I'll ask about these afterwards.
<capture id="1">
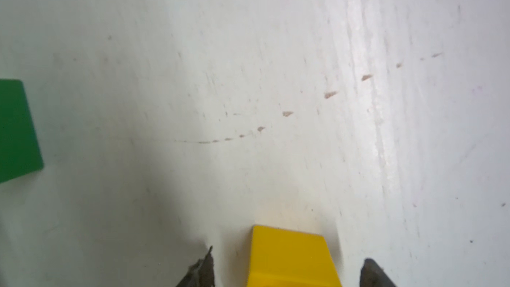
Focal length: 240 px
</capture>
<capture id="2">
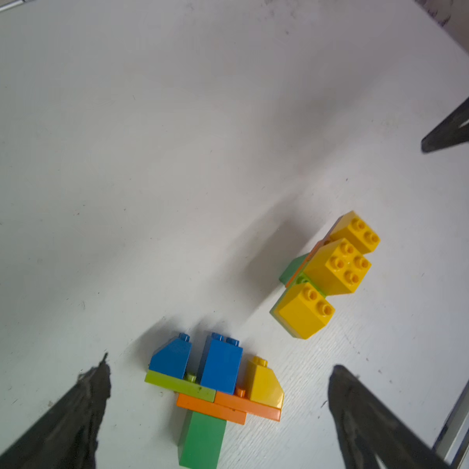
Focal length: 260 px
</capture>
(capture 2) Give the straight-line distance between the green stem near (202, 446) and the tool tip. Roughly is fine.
0.17 meters

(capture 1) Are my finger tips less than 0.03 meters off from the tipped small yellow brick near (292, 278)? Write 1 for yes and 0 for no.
1

